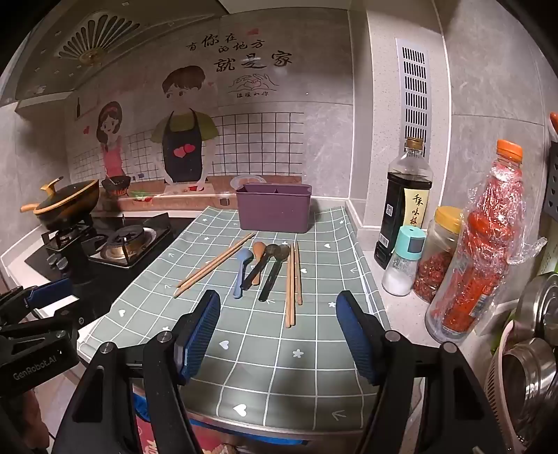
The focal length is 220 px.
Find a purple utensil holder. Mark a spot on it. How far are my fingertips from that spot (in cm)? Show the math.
Where the fingertips would meet: pixel (279, 296), depth ≈ 12.9 cm
Purple utensil holder: pixel (268, 207), depth ≈ 53.2 cm
Ahead = object depth − fingertip depth = 53.2 − 12.9 = 40.3 cm
Right of the fingertips ≈ -2.5 cm
Down from the fingertips ≈ -11.0 cm
Straight-line distance = √(ahead² + right² + down²) = √(40.3² + (-2.5)² + (-11.0)²) = 41.8 cm
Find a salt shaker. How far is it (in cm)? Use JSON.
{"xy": [398, 279], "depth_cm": 32.5}
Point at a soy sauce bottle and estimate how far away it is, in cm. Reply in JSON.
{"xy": [409, 174], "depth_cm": 31.1}
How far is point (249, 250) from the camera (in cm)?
46.2
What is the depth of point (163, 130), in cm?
59.8
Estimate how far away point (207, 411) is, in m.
0.166
